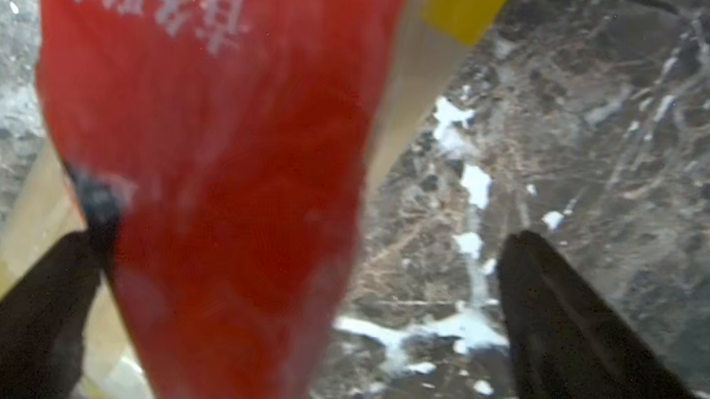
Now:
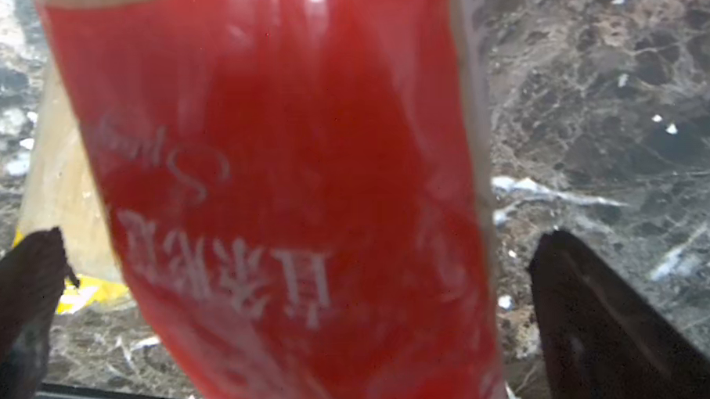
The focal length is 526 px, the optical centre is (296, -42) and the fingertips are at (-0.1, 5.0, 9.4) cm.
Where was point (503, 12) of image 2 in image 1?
[618, 214]
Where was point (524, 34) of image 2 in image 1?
[635, 235]
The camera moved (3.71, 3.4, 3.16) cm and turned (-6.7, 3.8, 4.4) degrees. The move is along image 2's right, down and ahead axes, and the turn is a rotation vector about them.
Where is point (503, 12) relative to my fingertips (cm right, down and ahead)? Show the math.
Match in image 1: (618, 214)
Lens distortion: small, but non-square pixels can throw off triangulation
Depth by eye ~ 15.0 cm
Right of the camera = (x - centre x) * depth / focal length = (503 - 296) * 15.0 / 526 = 5.9 cm
Down from the camera = (y - centre y) * depth / focal length = (12 - (-42)) * 15.0 / 526 = 1.5 cm
Offset = (right, down, depth) - fingertips = (5.9, 1.5, 15.0) - (-0.1, 5.0, 9.4) = (6.0, -3.5, 5.6) cm
If I closed now, would that point be between the fingertips? no
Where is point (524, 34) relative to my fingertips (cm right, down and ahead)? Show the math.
Match in image 1: (635, 235)
Lens distortion: small, but non-square pixels can throw off triangulation
Depth by eye ~ 15.3 cm
Right of the camera = (x - centre x) * depth / focal length = (524 - 296) * 15.3 / 526 = 6.6 cm
Down from the camera = (y - centre y) * depth / focal length = (34 - (-42)) * 15.3 / 526 = 2.2 cm
Offset = (right, down, depth) - fingertips = (6.6, 2.2, 15.3) - (-0.1, 5.0, 9.4) = (6.7, -2.8, 5.9) cm
If I closed now, would that point be between the fingertips? no
